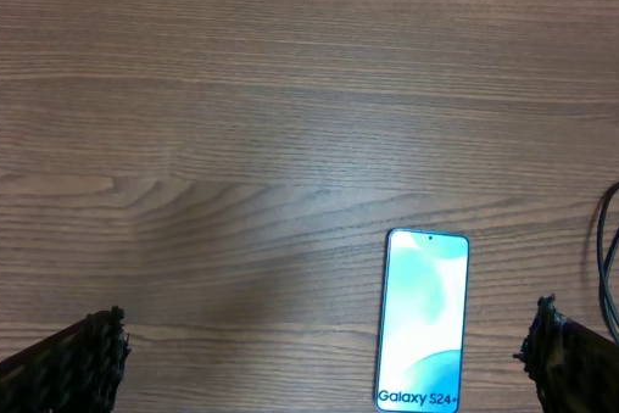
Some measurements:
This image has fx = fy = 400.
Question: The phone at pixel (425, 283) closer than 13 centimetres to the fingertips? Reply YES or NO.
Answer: NO

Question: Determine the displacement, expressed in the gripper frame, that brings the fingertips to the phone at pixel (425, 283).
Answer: right: 9.9 centimetres, down: 15.2 centimetres and forward: 20.9 centimetres

